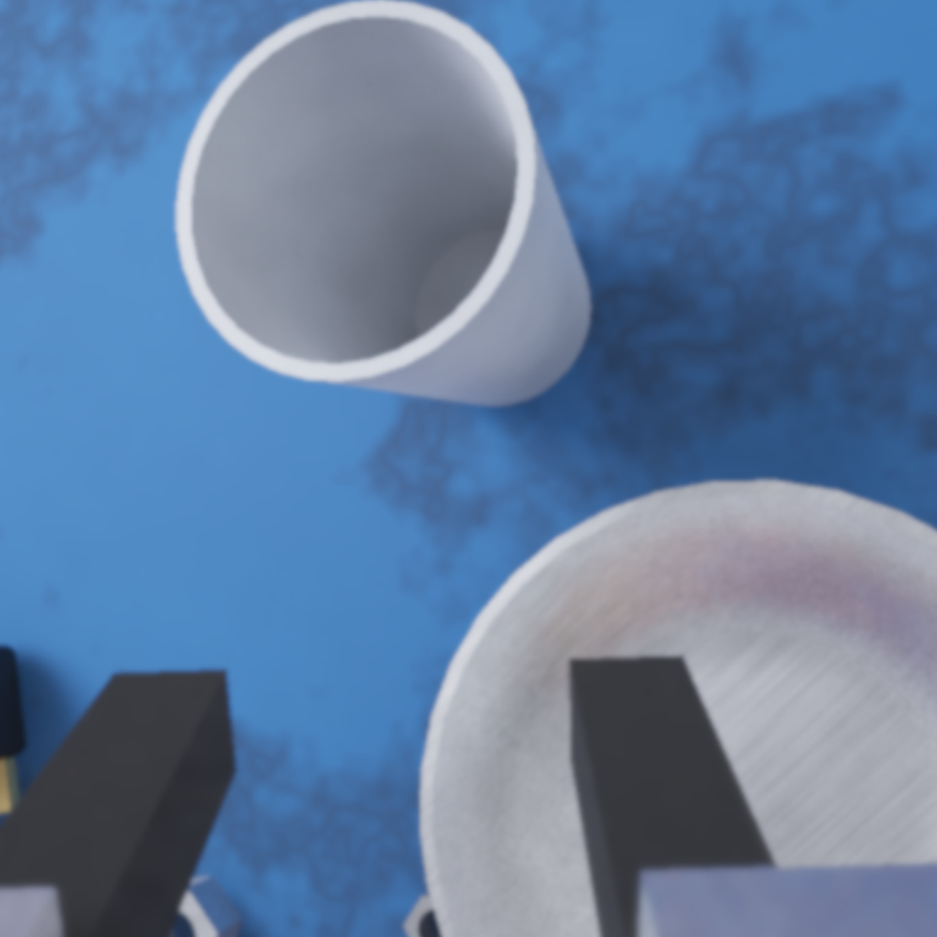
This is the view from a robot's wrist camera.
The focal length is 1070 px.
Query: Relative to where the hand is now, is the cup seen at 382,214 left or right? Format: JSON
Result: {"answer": "left"}
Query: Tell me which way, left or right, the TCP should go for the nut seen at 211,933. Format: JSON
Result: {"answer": "left"}
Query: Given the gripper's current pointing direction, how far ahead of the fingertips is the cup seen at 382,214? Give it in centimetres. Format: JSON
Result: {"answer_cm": 16.9}
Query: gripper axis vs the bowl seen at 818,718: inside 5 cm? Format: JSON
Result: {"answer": false}
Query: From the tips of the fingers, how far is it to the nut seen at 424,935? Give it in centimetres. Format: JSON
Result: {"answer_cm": 18.6}
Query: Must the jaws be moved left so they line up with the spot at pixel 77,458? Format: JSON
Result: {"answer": true}
